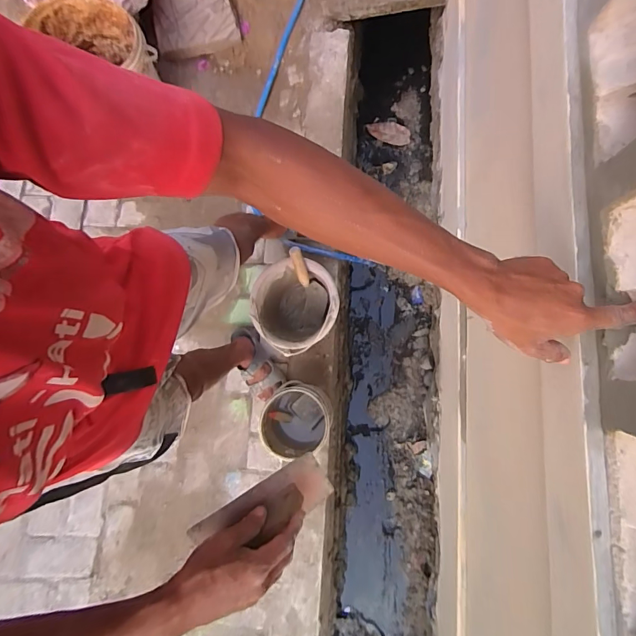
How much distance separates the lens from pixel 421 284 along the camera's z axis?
1502 millimetres

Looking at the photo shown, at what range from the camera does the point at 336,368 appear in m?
1.272

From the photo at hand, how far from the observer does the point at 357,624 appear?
148.1cm

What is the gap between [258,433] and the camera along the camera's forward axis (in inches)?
49.91

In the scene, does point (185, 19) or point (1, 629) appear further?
point (185, 19)

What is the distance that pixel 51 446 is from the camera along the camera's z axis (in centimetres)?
37.8

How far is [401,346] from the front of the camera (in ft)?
5.020

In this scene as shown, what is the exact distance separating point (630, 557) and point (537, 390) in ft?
1.619

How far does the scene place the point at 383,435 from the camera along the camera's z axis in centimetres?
152.8

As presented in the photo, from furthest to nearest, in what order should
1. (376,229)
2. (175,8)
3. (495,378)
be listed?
(175,8) → (495,378) → (376,229)

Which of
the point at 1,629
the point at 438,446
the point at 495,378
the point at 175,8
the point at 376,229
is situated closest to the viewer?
the point at 376,229

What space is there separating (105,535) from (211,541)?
1.010 meters

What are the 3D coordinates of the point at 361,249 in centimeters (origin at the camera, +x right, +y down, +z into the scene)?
(3.9, -6.1, 34.3)

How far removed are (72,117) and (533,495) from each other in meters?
0.847

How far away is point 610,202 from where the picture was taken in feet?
1.108

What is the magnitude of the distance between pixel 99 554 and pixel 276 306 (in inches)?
32.21

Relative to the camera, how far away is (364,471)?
5.003 ft

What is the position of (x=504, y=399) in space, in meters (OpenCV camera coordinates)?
(0.398, 0.168, 0.837)

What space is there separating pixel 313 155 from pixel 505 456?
0.735 m

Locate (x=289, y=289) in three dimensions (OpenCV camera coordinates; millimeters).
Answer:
(-79, -96, 1265)

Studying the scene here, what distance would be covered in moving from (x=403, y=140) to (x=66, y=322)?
150.9cm

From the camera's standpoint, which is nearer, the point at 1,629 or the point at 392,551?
the point at 1,629

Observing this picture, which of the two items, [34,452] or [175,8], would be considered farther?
[175,8]
